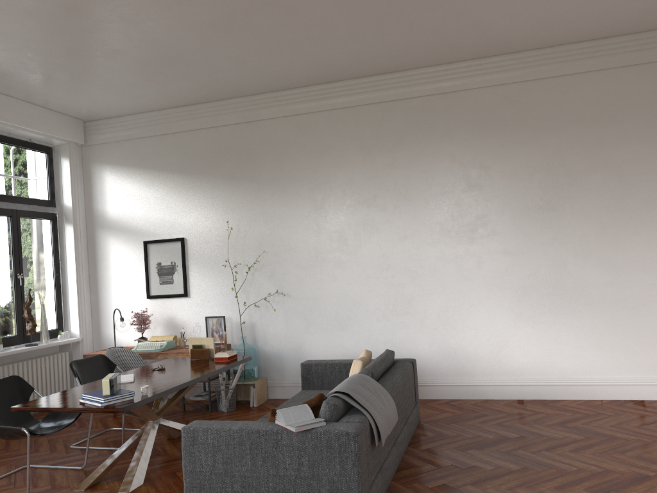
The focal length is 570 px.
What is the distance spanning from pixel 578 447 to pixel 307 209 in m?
4.12

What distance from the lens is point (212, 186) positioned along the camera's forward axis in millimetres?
7698

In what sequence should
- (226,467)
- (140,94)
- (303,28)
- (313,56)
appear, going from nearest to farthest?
(226,467)
(303,28)
(313,56)
(140,94)

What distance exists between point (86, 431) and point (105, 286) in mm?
2407

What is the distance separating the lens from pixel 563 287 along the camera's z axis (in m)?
6.44

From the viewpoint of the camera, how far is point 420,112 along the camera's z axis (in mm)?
6892

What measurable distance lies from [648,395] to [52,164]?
321 inches

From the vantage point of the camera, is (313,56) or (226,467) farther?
(313,56)

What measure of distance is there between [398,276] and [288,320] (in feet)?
5.10

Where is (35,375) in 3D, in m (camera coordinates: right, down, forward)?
(-3.79, 1.51, 7.35)

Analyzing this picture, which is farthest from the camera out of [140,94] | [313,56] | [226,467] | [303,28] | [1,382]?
[140,94]

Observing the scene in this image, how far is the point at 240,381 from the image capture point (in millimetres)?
7110

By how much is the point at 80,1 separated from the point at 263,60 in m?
2.08

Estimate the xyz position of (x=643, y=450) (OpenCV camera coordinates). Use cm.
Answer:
(257, 156, 465)

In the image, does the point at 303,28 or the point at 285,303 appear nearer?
the point at 303,28

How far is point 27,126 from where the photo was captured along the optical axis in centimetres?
717

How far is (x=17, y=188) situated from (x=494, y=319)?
249 inches

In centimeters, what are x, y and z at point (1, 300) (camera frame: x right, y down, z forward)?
(-409, 52, 713)

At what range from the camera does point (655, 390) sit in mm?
6167

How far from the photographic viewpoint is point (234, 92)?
734cm

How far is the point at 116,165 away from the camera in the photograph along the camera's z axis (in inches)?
320

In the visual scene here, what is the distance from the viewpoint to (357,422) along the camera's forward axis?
12.1 feet

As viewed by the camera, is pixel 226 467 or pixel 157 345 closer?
pixel 226 467
